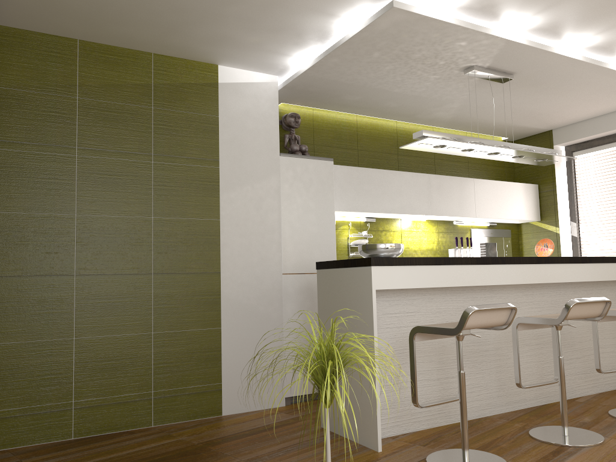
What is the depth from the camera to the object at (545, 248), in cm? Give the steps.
Edges: (535, 247), (554, 247)
Physical size across the line of sight ≈ 17.4 cm
Size in pixels = 554 - 535 = 19 px
Focal length ≈ 530 px
Distance = focal length × physical size / size in pixels = 530 × 17.4 / 19 = 485.4 cm
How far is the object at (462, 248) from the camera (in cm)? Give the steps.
Edges: (461, 237), (462, 257)
Physical size across the line of sight ≈ 22.1 cm
Size in pixels = √((462 - 461)² + (257 - 237)²) = 20 px
Distance = focal length × physical size / size in pixels = 530 × 22.1 / 20 = 585.6 cm
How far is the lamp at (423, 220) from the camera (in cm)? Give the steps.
Edges: (401, 220), (425, 220)
Physical size across the line of sight ≈ 26.0 cm
Size in pixels = 425 - 401 = 24 px
Distance = focal length × physical size / size in pixels = 530 × 26.0 / 24 = 574.2 cm
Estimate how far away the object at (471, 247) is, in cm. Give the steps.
Edges: (470, 237), (471, 257)
Physical size across the line of sight ≈ 22.1 cm
Size in pixels = √((471 - 470)² + (257 - 237)²) = 20 px
Distance = focal length × physical size / size in pixels = 530 × 22.1 / 20 = 585.6 cm
